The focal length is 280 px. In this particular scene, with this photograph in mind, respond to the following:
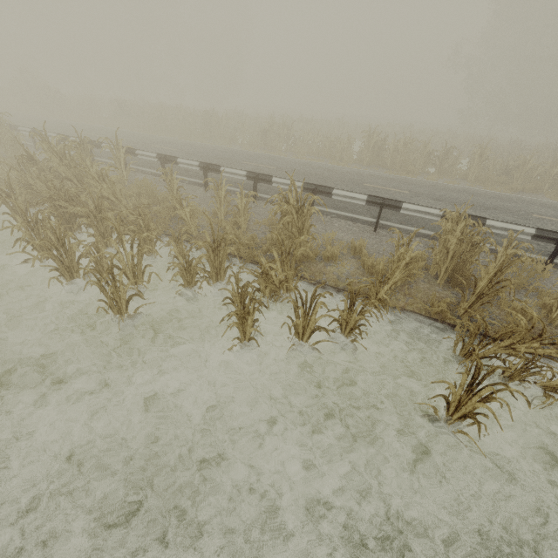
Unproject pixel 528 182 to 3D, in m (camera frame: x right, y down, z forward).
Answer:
(13.00, -5.01, 14.52)

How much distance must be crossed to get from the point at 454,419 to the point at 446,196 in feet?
32.3

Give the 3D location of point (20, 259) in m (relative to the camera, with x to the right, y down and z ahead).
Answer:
(-6.52, -0.49, 7.04)

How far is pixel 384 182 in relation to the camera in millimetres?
12094

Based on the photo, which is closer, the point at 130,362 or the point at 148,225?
the point at 130,362

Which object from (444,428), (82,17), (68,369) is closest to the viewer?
(444,428)

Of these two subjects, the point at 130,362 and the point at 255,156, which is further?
the point at 255,156

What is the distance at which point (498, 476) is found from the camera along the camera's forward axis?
363 centimetres

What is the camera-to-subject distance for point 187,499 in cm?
319

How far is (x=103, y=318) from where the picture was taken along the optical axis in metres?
5.50

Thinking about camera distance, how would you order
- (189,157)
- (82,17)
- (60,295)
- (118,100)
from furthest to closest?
(82,17)
(118,100)
(189,157)
(60,295)

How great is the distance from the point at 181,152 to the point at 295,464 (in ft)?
49.2

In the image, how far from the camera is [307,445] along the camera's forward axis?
3.79m

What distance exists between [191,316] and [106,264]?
198cm

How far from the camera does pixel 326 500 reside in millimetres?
3283

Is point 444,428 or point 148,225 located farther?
point 148,225

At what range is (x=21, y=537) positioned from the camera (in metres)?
2.83

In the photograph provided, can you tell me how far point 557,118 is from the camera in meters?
31.5

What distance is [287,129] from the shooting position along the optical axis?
18.6m

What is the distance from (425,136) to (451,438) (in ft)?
94.4

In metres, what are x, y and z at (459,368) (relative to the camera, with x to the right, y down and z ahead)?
(3.08, 1.52, 4.75)

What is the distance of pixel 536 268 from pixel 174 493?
291 inches
